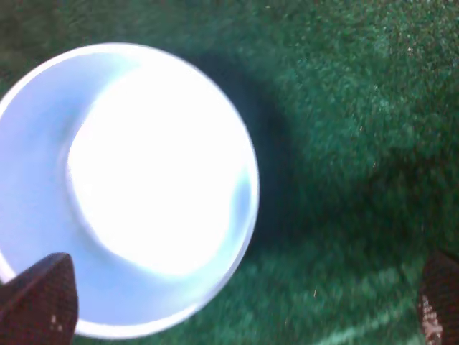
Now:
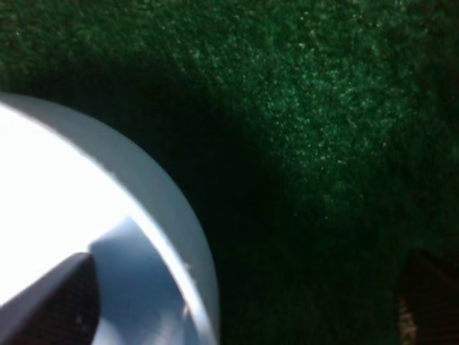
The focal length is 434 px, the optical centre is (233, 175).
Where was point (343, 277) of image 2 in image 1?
[321, 180]
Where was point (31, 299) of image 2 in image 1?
on the gripper
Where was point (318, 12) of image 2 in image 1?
[304, 26]
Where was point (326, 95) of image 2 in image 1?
[310, 73]
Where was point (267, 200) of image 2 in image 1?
[276, 134]
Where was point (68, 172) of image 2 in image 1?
[164, 115]
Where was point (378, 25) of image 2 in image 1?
[338, 33]
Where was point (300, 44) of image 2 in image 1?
[294, 44]
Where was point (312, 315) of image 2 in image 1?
[302, 203]
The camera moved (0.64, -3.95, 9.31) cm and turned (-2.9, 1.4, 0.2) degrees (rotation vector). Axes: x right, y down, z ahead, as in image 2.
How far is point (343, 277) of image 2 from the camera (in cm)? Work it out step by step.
In image 1: (321, 180)
Lens distortion: small
With the camera's turn undone = (321, 180) rotated by (2.9, -1.4, -0.2) degrees = (310, 158)
Shift in y = 158 - 277 = -119 px
Pixels from centre = 158 - 175 = -17 px
Depth = (focal length * move down - pixels from centre * move ahead) / shift = (434 * (-3.95) - (-17) * 9.31) / (-119) = (-1714.3 - (-158.27)) / (-119) = -1556.03 / (-119) = 13.1 cm
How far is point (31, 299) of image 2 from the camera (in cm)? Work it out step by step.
In image 1: it moves with the camera, so can't triangulate
Depth by eye: about 9.5 cm
